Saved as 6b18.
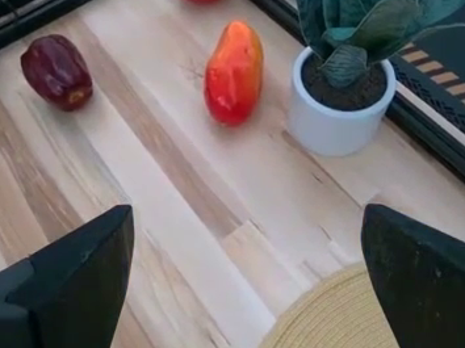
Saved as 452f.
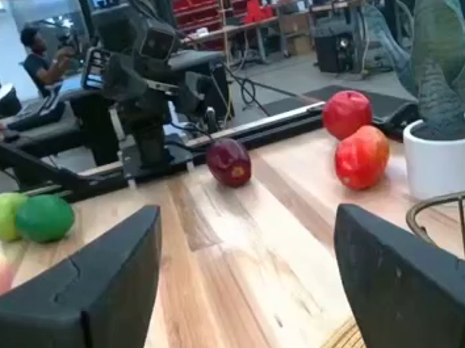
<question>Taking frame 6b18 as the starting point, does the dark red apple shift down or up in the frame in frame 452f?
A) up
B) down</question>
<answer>B)</answer>
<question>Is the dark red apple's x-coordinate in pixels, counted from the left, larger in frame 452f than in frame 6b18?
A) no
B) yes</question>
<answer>B)</answer>
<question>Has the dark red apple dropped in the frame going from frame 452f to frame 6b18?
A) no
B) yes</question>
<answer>A)</answer>
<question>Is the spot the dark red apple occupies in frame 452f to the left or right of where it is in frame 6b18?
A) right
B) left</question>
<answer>A)</answer>
